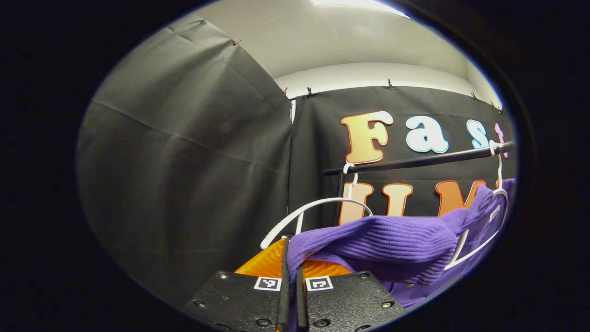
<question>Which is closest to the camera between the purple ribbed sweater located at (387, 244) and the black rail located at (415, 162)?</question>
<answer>the purple ribbed sweater</answer>
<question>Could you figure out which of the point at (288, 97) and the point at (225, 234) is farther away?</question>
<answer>the point at (288, 97)</answer>
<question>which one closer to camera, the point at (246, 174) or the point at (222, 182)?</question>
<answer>the point at (222, 182)</answer>
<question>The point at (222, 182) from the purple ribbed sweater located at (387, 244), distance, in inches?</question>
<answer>19 inches</answer>
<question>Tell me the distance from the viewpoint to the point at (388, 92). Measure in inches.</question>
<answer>25 inches</answer>
